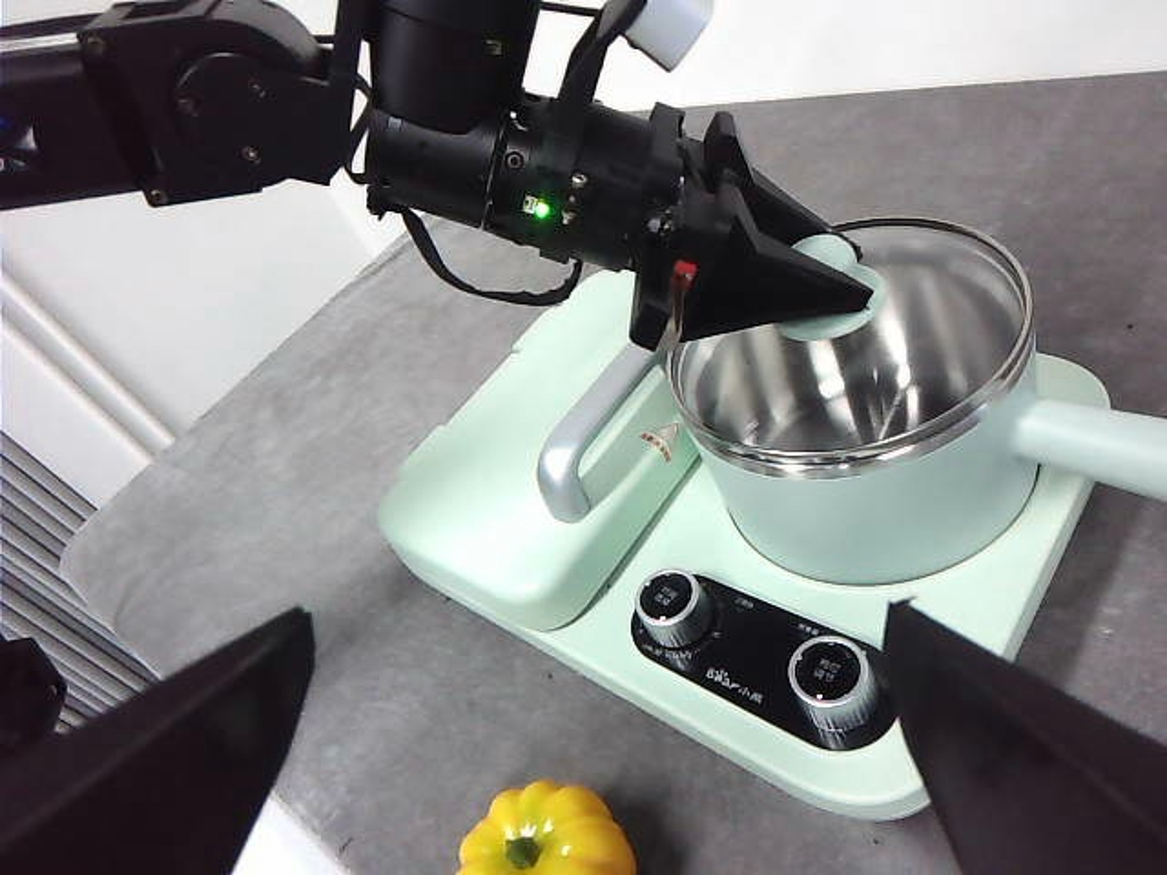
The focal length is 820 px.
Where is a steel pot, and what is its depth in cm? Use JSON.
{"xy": [848, 463], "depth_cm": 32.4}
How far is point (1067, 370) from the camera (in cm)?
41.0
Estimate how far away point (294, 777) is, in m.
0.507
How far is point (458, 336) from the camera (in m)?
0.799
